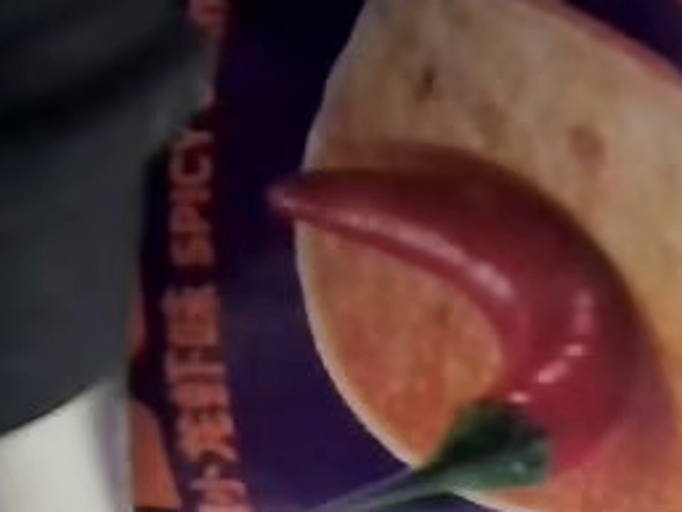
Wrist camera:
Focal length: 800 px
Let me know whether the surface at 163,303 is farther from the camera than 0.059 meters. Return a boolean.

True

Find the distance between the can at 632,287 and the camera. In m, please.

0.077

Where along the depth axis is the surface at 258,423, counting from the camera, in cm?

8.1

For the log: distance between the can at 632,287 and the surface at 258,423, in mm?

38

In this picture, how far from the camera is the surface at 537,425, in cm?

7.8

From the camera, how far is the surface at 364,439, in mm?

81

